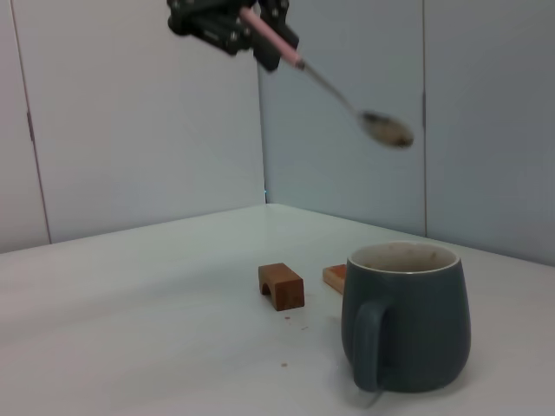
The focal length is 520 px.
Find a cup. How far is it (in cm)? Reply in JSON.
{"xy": [406, 315], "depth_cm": 34.7}
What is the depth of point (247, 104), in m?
1.01
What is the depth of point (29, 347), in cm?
47.2
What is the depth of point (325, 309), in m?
0.52
